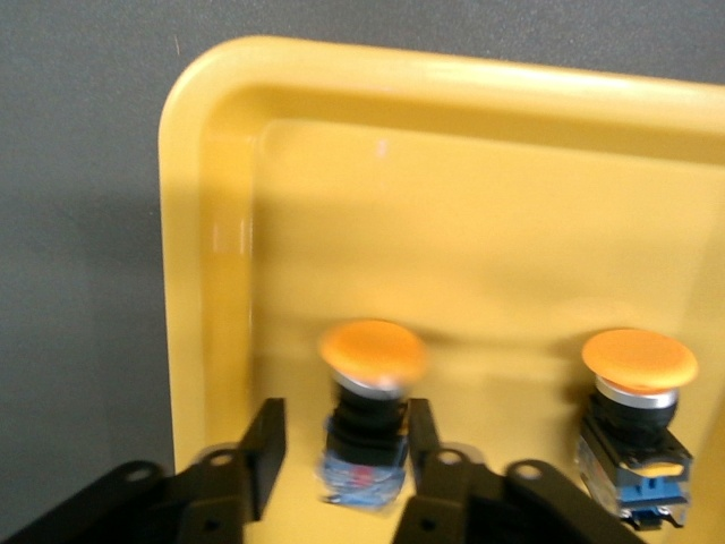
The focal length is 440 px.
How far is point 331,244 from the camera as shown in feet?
0.618

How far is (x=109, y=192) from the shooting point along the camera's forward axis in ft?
0.618

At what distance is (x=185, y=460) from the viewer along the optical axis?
0.615 ft

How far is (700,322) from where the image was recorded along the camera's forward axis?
0.190 metres

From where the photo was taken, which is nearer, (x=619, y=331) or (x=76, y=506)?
(x=76, y=506)

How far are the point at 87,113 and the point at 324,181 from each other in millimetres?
102

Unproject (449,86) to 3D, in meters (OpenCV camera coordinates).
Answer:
(0.027, -0.061, 0.143)

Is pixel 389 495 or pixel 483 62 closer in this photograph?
pixel 483 62

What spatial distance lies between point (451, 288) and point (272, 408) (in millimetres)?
90

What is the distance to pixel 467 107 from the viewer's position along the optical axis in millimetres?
148

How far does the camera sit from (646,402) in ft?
0.549

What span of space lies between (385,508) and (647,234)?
15.6cm

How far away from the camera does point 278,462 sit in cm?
15.3

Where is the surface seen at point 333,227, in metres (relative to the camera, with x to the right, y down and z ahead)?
(-0.014, -0.020, 0.186)

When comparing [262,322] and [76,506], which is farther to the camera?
[262,322]

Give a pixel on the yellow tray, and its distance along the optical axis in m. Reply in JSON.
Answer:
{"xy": [453, 227], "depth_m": 0.183}

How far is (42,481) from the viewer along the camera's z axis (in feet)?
0.785

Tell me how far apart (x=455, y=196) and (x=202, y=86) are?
0.335ft
